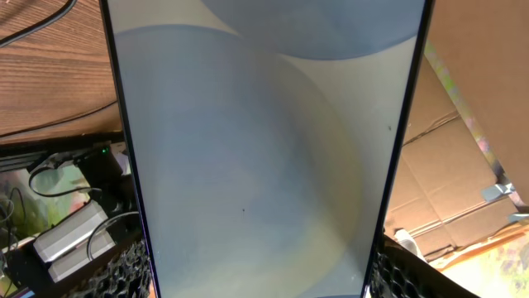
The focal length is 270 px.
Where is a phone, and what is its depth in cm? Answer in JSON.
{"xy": [265, 85], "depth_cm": 7.1}
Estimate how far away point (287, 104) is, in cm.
7.3
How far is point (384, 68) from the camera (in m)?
0.070
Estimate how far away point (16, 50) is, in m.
0.239
